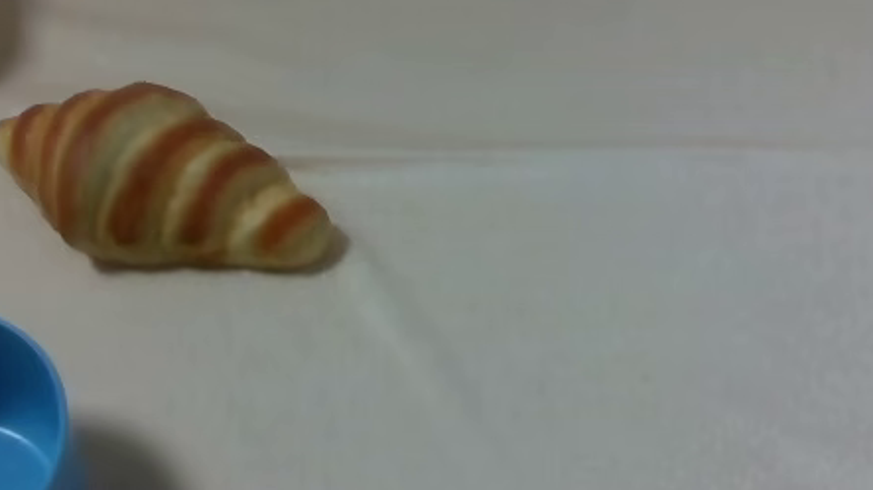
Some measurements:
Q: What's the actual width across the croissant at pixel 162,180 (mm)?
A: about 74 millimetres
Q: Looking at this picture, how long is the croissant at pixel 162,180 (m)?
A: about 0.117 metres
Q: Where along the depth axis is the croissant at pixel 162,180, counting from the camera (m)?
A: about 0.467 metres
